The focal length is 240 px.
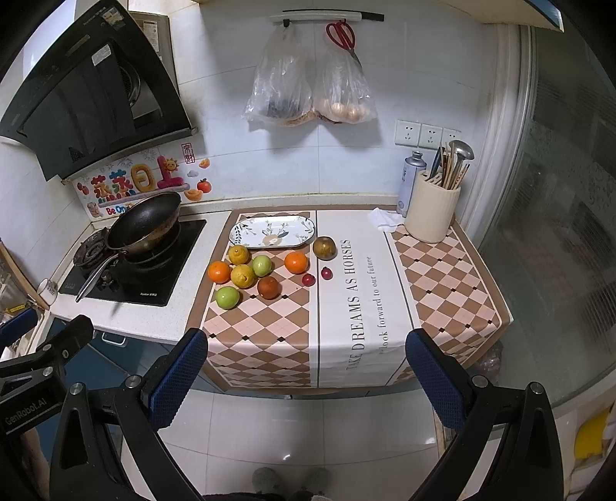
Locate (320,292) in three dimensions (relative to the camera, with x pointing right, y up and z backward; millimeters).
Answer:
(35, -76, -595)

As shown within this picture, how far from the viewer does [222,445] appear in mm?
878

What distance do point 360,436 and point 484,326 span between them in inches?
32.95

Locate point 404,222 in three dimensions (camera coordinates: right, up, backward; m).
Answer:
(0.341, 0.136, -0.770)

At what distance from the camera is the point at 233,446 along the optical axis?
34.71 inches

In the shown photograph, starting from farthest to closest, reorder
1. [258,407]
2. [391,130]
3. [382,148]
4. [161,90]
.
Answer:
1. [258,407]
2. [382,148]
3. [391,130]
4. [161,90]

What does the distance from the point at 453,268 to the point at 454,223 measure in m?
0.252

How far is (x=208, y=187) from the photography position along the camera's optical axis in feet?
2.724

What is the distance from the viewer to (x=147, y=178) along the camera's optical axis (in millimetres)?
775

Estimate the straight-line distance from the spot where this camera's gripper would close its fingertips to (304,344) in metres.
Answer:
0.393

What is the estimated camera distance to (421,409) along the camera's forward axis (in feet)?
3.209

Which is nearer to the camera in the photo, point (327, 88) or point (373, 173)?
point (327, 88)

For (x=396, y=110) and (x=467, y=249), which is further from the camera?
(x=467, y=249)

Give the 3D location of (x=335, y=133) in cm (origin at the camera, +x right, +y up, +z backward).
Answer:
(9.6, 41.9, -69.0)

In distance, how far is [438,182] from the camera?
0.616 metres

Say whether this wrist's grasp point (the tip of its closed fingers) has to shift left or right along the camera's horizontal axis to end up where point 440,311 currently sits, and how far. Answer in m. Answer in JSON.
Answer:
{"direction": "right", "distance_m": 0.341}

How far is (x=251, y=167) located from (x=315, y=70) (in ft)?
1.335

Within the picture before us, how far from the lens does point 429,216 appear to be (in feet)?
2.141

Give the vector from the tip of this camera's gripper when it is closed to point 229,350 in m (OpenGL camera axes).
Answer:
(-0.178, -0.166, -0.374)

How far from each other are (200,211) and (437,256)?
89.1cm

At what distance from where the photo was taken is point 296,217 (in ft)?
2.598

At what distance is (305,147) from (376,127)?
24.8 centimetres

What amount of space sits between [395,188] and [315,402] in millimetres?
1054

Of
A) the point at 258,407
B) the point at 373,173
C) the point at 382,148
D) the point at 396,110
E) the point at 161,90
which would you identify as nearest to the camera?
the point at 161,90

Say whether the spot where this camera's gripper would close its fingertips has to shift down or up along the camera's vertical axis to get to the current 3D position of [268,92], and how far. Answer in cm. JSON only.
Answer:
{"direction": "up", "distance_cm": 47.6}

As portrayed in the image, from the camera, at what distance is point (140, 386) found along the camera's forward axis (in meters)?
0.061

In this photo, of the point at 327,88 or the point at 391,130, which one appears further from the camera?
the point at 391,130
